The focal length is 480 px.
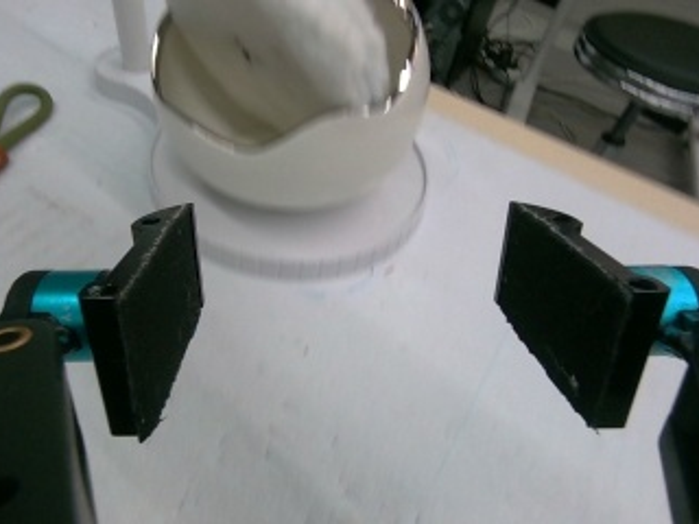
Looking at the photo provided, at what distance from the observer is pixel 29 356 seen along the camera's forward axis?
0.062 meters

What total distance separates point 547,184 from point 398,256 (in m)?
0.134

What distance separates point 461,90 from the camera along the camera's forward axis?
5.634 ft

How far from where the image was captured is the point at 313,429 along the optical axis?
19.3 centimetres

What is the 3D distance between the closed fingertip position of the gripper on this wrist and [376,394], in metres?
0.109

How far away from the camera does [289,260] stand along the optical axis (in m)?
0.233

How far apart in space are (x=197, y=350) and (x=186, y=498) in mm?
61

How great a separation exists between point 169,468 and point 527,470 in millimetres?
142

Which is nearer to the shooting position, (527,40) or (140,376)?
(140,376)

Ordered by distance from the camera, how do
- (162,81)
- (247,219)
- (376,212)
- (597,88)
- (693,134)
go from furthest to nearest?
(597,88)
(693,134)
(376,212)
(247,219)
(162,81)

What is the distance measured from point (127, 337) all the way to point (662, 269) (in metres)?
0.095

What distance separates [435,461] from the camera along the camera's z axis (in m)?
0.193

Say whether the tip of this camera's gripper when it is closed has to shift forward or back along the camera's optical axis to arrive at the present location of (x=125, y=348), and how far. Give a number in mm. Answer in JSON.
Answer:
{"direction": "back", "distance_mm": 40}

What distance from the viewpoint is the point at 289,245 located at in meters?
0.239

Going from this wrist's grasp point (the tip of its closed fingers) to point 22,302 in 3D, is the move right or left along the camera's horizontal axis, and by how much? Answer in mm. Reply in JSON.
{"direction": "left", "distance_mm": 56}

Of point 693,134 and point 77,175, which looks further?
point 693,134

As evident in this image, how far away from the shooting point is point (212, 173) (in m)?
0.217

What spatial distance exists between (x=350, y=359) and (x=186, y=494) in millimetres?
87

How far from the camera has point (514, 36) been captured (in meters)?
2.000

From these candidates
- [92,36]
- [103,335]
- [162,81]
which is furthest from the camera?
[92,36]

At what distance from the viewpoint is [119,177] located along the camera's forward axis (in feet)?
0.876

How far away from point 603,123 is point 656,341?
188.2 cm

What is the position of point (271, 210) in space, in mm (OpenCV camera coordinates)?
(-42, -28, 252)

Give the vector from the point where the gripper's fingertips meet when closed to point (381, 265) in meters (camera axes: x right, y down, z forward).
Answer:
(0.017, -0.005, 0.144)

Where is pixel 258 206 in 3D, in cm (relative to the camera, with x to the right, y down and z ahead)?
(-4.5, -2.8, 23.3)

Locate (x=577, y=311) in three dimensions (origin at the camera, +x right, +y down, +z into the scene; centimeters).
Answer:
(4.1, 0.9, 9.0)

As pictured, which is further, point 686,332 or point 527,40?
point 527,40
